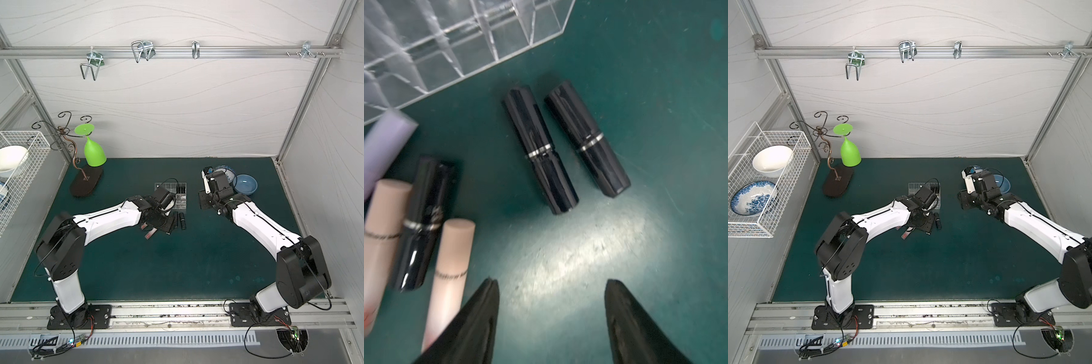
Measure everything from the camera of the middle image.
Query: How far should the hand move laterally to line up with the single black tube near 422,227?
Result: left 7.6 cm
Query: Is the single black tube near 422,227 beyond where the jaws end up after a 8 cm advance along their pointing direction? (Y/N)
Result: N
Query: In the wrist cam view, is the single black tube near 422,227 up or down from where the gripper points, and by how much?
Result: up 0.9 cm
